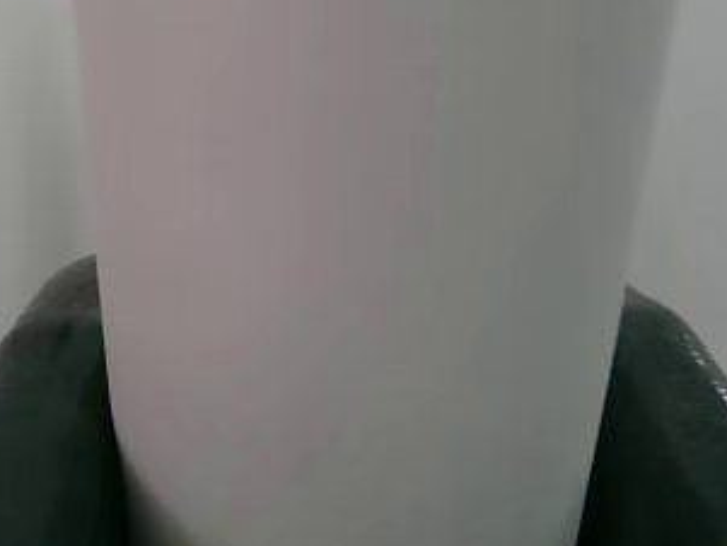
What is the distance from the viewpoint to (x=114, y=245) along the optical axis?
59 mm

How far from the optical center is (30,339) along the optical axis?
6.8 centimetres

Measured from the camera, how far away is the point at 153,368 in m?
0.06

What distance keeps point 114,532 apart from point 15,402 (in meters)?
0.01

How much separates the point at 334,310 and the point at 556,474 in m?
0.02

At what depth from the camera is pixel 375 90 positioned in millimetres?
52

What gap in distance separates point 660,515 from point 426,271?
0.87 inches

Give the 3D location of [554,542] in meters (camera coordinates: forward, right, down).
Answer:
(0.066, 0.012, 0.017)

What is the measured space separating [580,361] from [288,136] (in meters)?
0.02

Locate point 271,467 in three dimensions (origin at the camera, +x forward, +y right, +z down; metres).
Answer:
(0.059, -0.006, 0.011)

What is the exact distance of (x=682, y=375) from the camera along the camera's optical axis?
70mm

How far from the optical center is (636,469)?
66mm

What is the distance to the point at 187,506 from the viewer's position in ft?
0.20

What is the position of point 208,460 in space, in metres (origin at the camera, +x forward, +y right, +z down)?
(0.060, -0.009, 0.011)

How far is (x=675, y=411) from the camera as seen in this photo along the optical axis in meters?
0.07

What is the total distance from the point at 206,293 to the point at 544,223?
0.02 metres

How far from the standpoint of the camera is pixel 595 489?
0.230 ft
